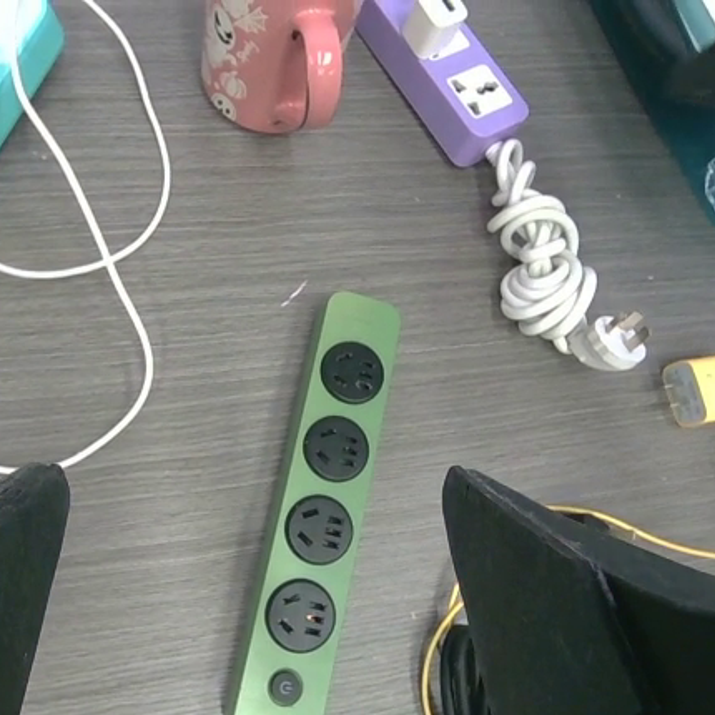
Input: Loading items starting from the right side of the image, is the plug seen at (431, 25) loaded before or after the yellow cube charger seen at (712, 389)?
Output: after
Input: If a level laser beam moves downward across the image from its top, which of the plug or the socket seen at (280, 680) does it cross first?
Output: the plug
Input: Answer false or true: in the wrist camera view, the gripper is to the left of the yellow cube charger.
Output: true
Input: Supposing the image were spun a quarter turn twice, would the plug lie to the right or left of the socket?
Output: left
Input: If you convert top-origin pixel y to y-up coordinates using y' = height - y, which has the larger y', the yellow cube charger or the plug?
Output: the plug
